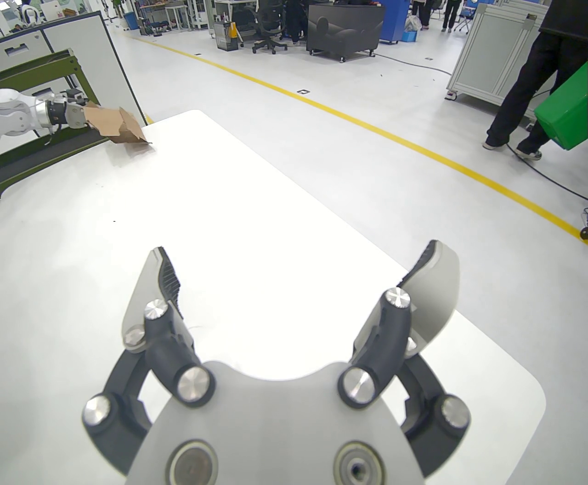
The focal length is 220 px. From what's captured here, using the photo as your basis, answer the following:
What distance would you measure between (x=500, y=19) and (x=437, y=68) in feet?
4.99

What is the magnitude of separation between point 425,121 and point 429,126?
0.08m

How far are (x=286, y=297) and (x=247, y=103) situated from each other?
7.531 feet

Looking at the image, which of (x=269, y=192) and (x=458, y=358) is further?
(x=269, y=192)

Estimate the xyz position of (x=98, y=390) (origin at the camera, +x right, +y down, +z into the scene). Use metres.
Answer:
(-0.239, 0.203, 0.246)

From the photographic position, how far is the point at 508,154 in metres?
1.64

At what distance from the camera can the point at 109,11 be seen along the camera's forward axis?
2.86 m

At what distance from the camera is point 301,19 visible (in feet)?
9.68

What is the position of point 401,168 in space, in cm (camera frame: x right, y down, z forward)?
(78.5, -42.6, 152.2)

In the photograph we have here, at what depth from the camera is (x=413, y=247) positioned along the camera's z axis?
1098 millimetres

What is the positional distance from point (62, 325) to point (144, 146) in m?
0.45

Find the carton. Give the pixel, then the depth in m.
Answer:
(115,126), 0.539 m

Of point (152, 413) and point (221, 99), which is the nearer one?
point (152, 413)

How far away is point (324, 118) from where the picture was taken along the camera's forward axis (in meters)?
1.96

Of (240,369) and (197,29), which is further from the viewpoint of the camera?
(197,29)

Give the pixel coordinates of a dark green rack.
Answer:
(42, 70)

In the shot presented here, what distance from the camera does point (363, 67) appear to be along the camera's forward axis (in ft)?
9.33

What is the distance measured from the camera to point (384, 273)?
332 mm

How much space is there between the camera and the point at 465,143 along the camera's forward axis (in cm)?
173.3
